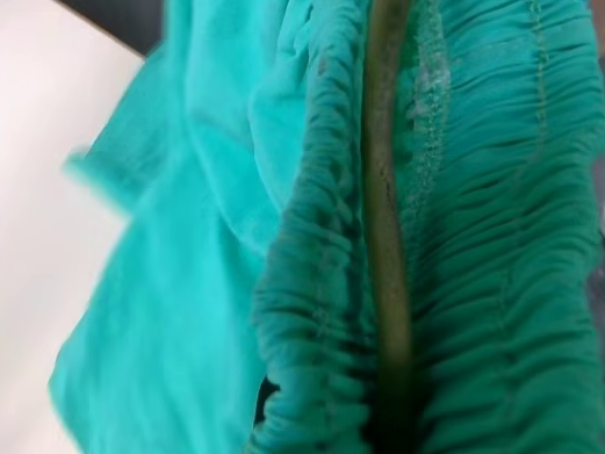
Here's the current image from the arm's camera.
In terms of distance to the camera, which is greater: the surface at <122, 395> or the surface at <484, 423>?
The surface at <122, 395>.

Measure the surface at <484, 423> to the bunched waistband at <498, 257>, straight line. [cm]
2.9 cm.

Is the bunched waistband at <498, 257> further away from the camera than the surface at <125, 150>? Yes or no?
No.

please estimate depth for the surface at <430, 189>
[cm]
9.2 cm.

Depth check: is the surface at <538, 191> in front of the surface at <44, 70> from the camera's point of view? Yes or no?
Yes.

